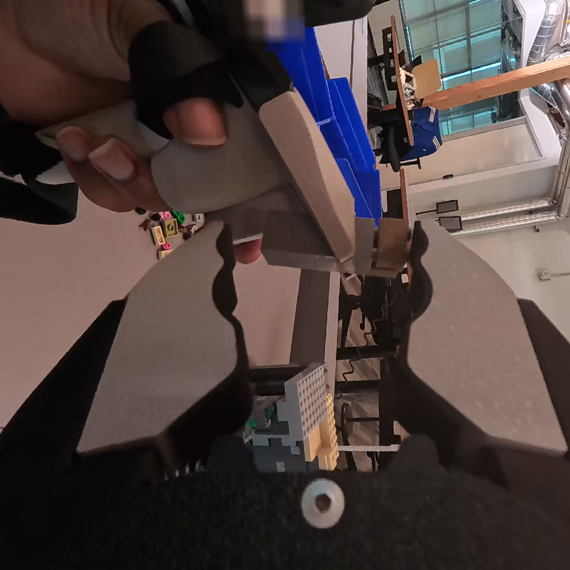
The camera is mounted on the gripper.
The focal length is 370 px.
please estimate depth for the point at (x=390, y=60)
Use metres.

approx. 3.20 m

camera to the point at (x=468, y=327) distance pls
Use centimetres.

approx. 8 cm

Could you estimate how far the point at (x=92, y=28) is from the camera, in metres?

approx. 0.13 m

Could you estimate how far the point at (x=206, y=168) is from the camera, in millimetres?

approx. 124 mm

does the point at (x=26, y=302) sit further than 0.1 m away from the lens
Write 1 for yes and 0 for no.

1

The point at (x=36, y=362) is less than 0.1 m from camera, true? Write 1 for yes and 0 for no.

0

